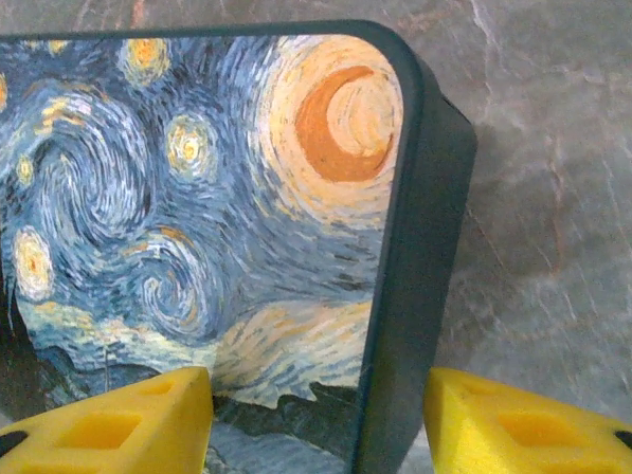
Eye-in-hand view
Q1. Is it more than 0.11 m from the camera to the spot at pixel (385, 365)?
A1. no

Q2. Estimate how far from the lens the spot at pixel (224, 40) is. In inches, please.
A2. 3.4

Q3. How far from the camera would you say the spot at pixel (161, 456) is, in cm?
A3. 6.7

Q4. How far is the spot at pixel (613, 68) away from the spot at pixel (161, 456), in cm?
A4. 14.3

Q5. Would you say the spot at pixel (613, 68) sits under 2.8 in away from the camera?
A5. no

